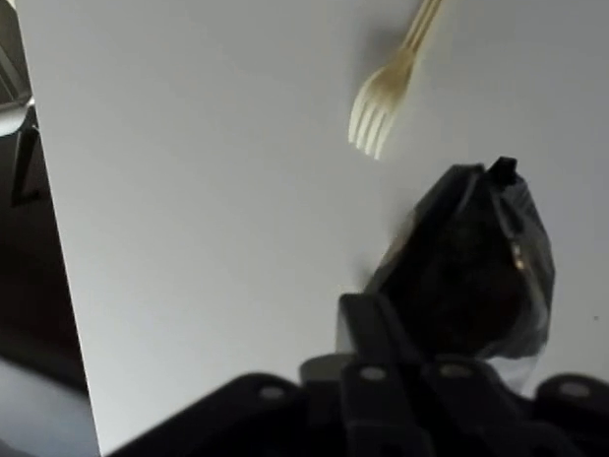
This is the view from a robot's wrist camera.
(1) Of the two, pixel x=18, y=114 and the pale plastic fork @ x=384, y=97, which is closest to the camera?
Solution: the pale plastic fork @ x=384, y=97
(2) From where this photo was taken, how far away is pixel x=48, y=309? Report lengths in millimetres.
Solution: 1452 mm
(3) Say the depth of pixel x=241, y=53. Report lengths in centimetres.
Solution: 44.7 cm
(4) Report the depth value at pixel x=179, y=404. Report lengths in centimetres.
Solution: 58.8 cm
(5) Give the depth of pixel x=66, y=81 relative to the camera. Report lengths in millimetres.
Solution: 545 mm
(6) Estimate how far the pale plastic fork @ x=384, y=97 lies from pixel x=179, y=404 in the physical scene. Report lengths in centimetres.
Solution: 32.7 cm
